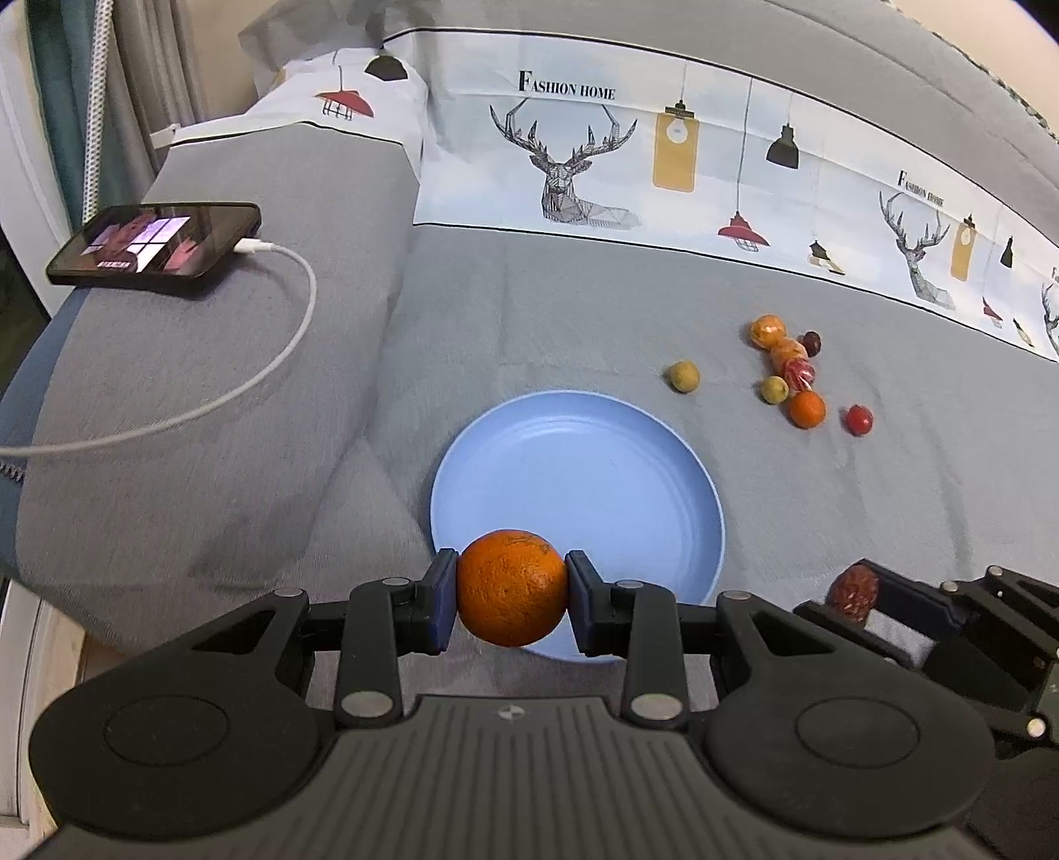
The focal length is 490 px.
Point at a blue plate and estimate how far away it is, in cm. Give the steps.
Pixel: (576, 464)
Endpoints: (445, 455), (721, 515)
Span in the image = √((721 − 445)² + (515 − 455)²) = 282 px
True span ≈ 19.6 cm
Depth = focal length × true span / span in the image = 490 × 19.6 / 282 = 34.1 cm
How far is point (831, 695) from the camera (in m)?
0.054
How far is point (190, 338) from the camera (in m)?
0.209
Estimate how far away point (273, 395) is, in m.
0.225
